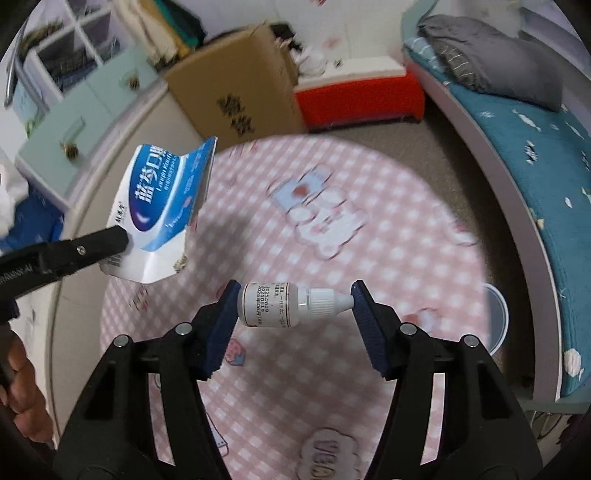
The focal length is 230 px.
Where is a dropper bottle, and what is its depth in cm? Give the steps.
Location: (291, 304)
Edges: (295, 284), (295, 326)
Apparent span = 326 - 284 = 42 px
Physical span ≈ 2.1 cm
Depth = focal length · physical span / apparent span = 230 · 2.1 / 42 = 11.5 cm
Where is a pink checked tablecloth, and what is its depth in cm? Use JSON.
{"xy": [388, 258], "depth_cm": 21.0}
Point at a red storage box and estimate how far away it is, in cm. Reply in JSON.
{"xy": [361, 100], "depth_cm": 114.7}
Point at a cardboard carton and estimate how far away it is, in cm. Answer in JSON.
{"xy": [240, 95], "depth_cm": 81.0}
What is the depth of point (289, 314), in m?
0.105
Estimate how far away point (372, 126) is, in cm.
133.7
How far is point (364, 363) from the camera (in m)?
0.168
